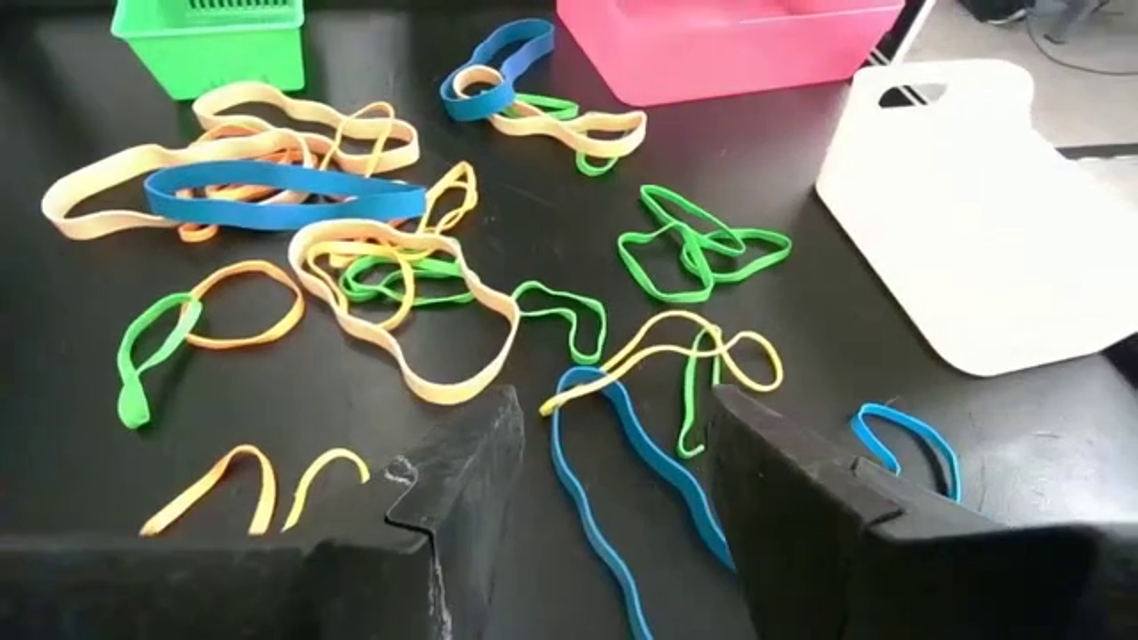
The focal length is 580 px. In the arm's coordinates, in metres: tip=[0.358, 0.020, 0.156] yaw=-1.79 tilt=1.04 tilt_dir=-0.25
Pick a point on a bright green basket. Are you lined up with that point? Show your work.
Bright green basket: at (207, 43)
Where the gripper would land if it went straight down: (568, 611)
Error right in the image: about -0.242 m
Error up in the image: about 0.320 m
Image right, in the arm's axes = (cos(yaw), sin(yaw)) = (cos(-1.79), sin(-1.79)) = (-0.217, -0.976)
Image up, in the arm's axes = (-sin(yaw), cos(yaw)) = (0.976, -0.217)
Move = error right * image right + error up * image up = -0.242 * (-0.217, -0.976) + 0.320 * (0.976, -0.217) = (0.365, 0.167) m
Target = tip + move = (0.358, 0.020) + (0.365, 0.167) = (0.723, 0.187) m
Length of the move = sqrt(0.365^2 + 0.167^2) = 0.401 m
Lined up (within 0.02 m)? 0.401 >= 0.02, so no
